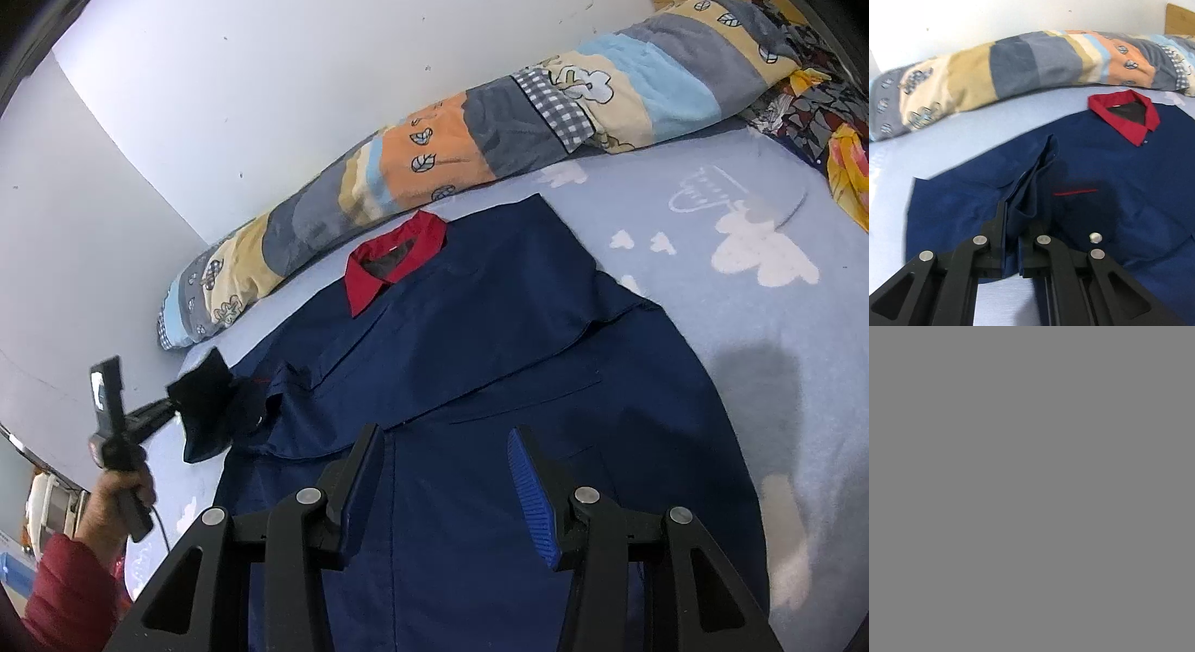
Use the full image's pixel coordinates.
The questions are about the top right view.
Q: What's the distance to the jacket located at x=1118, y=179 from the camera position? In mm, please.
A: 241 mm
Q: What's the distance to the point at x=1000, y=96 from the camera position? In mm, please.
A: 402 mm
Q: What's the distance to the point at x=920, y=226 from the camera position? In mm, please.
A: 207 mm
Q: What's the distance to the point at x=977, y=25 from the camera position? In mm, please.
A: 613 mm
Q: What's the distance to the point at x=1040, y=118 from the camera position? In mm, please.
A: 371 mm
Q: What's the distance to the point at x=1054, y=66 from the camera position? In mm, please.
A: 366 mm
